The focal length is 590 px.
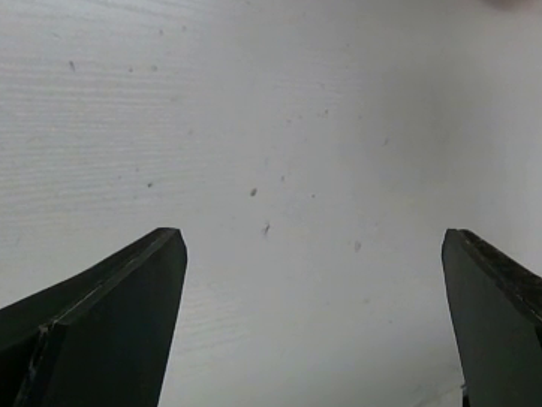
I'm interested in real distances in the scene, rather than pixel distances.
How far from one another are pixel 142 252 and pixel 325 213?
0.30 meters

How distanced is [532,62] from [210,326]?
16.91 inches

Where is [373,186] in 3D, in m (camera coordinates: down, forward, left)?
(-0.013, 0.443, -0.079)

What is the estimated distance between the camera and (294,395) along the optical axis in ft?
1.38

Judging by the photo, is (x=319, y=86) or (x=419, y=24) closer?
(x=319, y=86)

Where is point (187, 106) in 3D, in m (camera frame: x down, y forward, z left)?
(-0.055, 0.336, 0.046)

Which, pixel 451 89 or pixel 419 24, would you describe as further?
pixel 451 89

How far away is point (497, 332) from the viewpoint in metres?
0.10

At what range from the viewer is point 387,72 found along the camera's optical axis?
17.14 inches

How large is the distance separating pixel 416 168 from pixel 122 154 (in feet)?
0.83

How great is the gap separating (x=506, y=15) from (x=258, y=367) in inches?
15.49

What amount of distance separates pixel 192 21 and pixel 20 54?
93mm

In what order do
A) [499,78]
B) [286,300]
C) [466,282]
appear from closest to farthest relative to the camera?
1. [466,282]
2. [286,300]
3. [499,78]

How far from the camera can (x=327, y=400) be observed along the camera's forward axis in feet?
1.46

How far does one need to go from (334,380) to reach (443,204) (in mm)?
179

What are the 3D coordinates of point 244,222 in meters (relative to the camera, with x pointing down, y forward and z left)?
(0.011, 0.373, 0.016)

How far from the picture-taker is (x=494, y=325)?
99 millimetres

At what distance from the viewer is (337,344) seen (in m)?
0.44

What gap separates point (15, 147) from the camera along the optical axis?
28.4 centimetres

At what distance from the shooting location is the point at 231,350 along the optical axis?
38.1 cm

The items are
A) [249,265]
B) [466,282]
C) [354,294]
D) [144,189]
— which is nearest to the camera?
[466,282]

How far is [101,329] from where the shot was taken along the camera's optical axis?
100 millimetres
